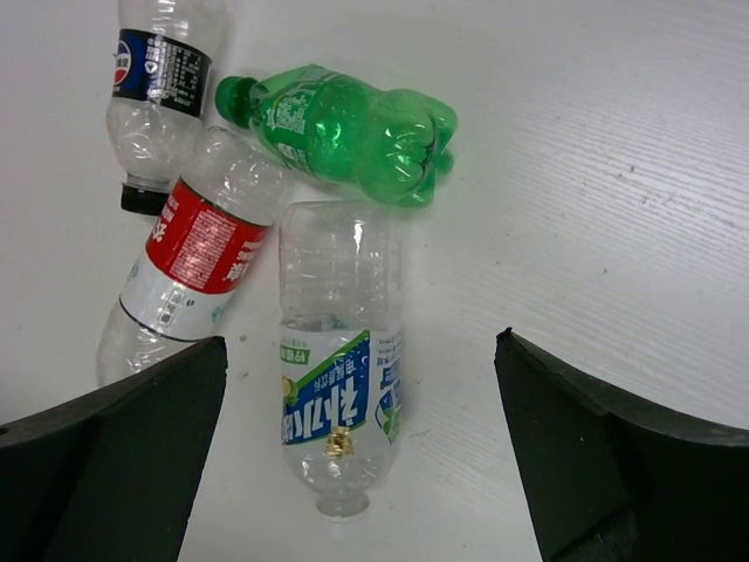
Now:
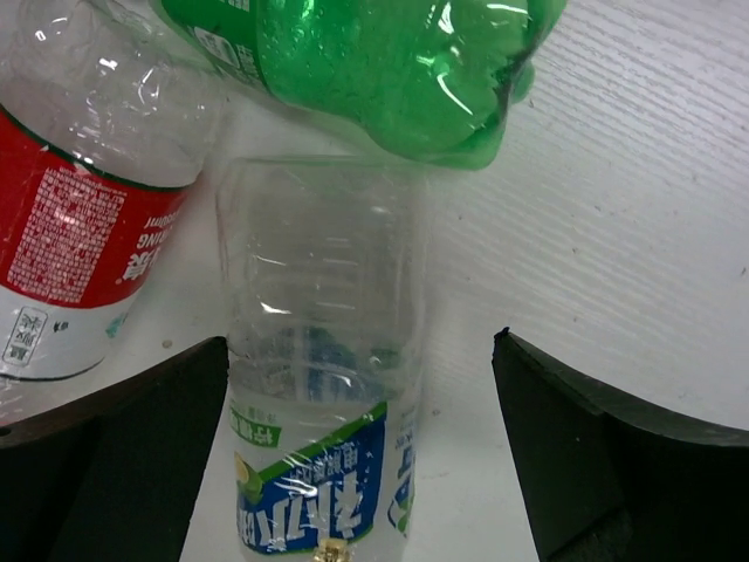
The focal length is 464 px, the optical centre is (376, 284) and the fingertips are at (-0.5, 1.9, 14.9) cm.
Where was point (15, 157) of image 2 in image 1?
[187, 205]
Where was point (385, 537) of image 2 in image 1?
[374, 433]
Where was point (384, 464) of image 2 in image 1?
[370, 374]
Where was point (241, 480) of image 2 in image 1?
[285, 395]
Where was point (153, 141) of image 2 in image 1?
[253, 198]
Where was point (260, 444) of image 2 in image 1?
[298, 362]
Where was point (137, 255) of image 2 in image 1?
[236, 264]
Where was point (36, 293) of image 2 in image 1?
[182, 280]
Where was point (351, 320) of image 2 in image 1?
[350, 284]
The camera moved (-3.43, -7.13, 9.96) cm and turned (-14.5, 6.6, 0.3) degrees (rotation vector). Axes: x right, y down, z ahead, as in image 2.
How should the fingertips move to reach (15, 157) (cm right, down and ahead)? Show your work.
Same point in image 1: (187, 205)
Lens distortion: small
Without the rotation = (187, 205) rotated by (14.5, -6.6, -0.3) degrees = (101, 68)
Disparity in y = 68 − 157 = -89 px
Pixels from centre = 68 − 284 = -216 px
Depth = (focal length × move down − pixels from centre × move ahead) ÷ disparity = (464 × (-7.13) − (-216) × 9.96) ÷ (-89) = (-3308.32 − (-2151.36)) ÷ (-89) = -1156.96 ÷ (-89) = 13.0 cm
Right of the camera ≈ -10.3 cm
Down from the camera ≈ -3.6 cm
From the fingertips = (right, down, depth) − fingertips = (-10.3, -3.6, 13.0) − (-0.5, 1.9, 14.9) = (-9.8, -5.5, -1.9) cm
If I closed now, would that point be between the fingertips? no
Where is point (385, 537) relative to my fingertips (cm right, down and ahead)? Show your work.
Same point in image 1: (374, 433)
Lens distortion: small
Without the rotation = (374, 433) rotated by (14.5, -6.6, -0.3) degrees = (322, 311)
Disparity in y = 311 − 537 = -226 px
Pixels from centre = 311 − 284 = 27 px
Depth = (focal length × move down − pixels from centre × move ahead) ÷ disparity = (464 × (-7.13) − 27 × 9.96) ÷ (-226) = (-3308.32 − 268.92) ÷ (-226) = -3577.24 ÷ (-226) = 15.8 cm
Right of the camera = (x − centre x) × depth ÷ focal length = (385 − 376) × 15.8 ÷ 464 = 0.3 cm
Down from the camera = (y − centre y) × depth ÷ focal length = (537 − 284) × 15.8 ÷ 464 = 8.6 cm
From the fingertips = (right, down, depth) − fingertips = (0.3, 8.6, 15.8) − (-0.5, 1.9, 14.9) = (0.8, 6.7, 0.9) cm
If I closed now, would that point be between the fingertips? no
